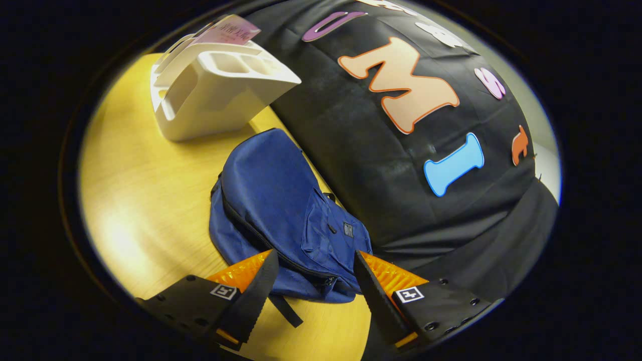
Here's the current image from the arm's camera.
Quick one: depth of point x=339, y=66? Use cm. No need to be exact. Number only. 40
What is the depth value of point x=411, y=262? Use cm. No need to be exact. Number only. 62
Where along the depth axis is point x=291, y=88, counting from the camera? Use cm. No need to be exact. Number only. 47
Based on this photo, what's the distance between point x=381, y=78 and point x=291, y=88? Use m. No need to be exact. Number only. 0.31
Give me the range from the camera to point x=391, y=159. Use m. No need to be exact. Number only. 0.49
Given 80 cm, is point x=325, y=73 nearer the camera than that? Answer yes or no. yes
